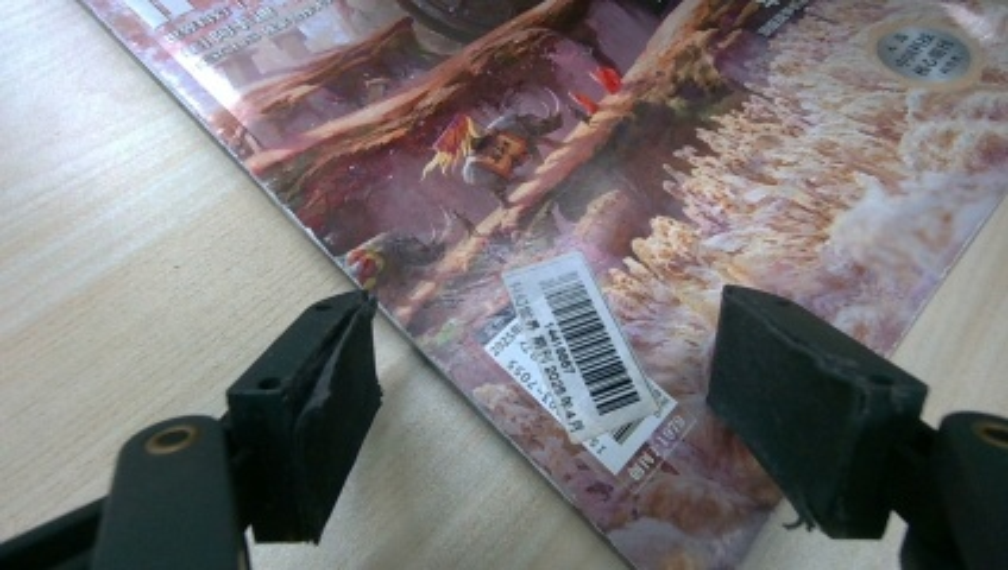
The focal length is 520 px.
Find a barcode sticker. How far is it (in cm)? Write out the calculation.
Location: (581, 345)
Opposite edges: (543, 265), (615, 427)
Apparent span = sqrt((615 - 543)**2 + (427 - 265)**2) = 177 px
True span ~ 3.8 cm
Distance = focal length * true span / apparent span = 520 * 3.8 / 177 = 11.2 cm
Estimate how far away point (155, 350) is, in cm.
11.5
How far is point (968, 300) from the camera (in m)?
0.119
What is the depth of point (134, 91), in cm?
15.4
